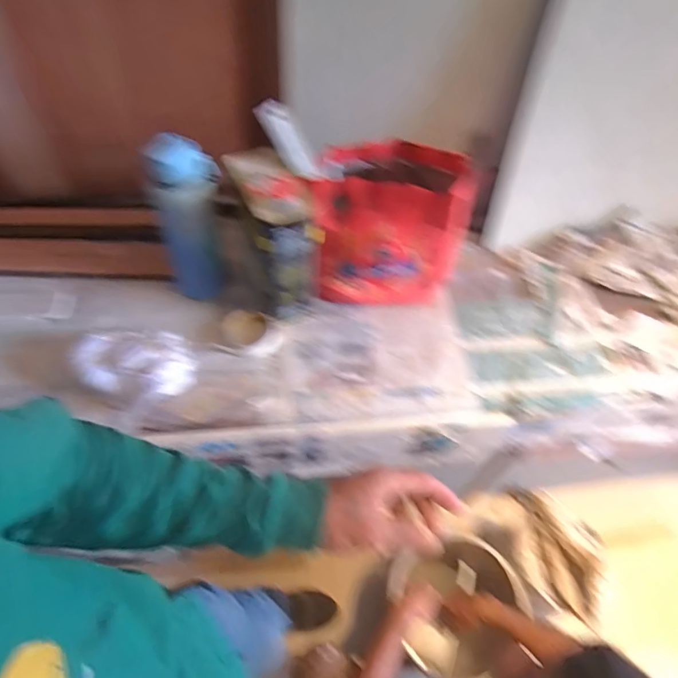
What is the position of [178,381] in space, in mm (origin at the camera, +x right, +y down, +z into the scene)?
(-264, 70, 737)

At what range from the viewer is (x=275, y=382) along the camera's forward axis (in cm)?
78.0

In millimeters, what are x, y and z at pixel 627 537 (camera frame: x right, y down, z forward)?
(987, 678, 1533)

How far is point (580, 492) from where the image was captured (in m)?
1.638

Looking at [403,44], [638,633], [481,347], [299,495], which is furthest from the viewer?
[638,633]

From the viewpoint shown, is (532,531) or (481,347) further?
(532,531)

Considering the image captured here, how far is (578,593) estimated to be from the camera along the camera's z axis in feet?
3.417

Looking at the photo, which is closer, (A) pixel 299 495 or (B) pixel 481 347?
(A) pixel 299 495

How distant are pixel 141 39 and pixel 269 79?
491mm

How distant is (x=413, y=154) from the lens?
0.802 m

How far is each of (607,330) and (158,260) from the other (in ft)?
3.043

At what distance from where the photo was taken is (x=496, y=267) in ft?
3.228

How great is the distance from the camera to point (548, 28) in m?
0.716

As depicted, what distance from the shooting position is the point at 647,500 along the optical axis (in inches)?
60.77

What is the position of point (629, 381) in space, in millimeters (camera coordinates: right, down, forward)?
(544, 80, 840)

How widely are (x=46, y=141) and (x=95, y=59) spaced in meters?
0.261

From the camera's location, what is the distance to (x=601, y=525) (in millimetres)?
1579

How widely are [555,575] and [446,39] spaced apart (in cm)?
131.9

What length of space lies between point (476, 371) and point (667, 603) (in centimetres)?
124.7

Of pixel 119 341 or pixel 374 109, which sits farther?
pixel 374 109

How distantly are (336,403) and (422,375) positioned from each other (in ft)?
0.540

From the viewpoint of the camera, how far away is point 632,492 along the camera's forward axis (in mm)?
1568

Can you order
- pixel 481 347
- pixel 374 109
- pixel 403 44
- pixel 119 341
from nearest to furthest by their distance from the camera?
pixel 119 341 < pixel 481 347 < pixel 403 44 < pixel 374 109
